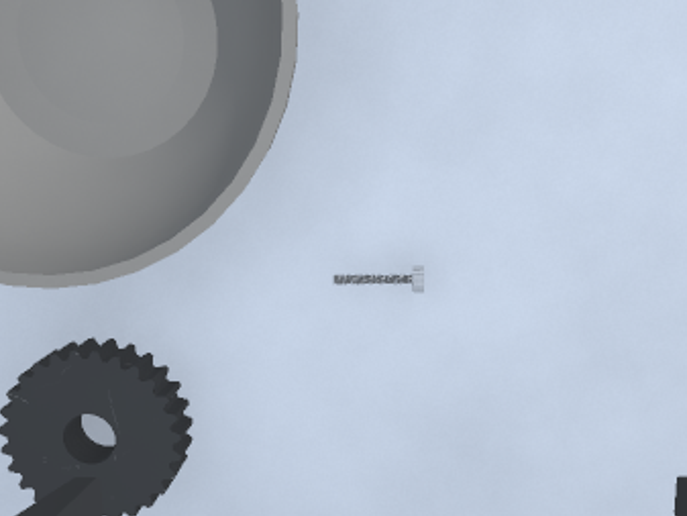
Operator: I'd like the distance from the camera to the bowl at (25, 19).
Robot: The estimated depth of the bowl at (25, 19) from the camera is 8.0 inches.
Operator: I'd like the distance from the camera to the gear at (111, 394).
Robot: The estimated depth of the gear at (111, 394) from the camera is 8.3 inches.
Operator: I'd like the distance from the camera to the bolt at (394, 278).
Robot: The estimated depth of the bolt at (394, 278) from the camera is 8.1 inches.
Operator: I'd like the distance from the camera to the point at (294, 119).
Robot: The estimated depth of the point at (294, 119) from the camera is 8.1 inches.
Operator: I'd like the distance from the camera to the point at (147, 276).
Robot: The estimated depth of the point at (147, 276) from the camera is 8.6 inches.
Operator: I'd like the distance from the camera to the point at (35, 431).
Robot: The estimated depth of the point at (35, 431) from the camera is 8.5 inches.
